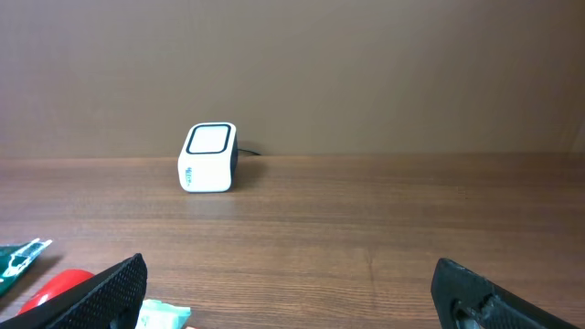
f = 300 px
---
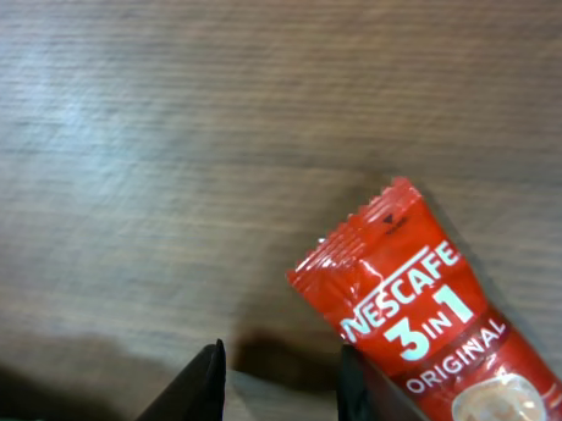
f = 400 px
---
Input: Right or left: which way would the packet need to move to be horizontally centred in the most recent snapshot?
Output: Left
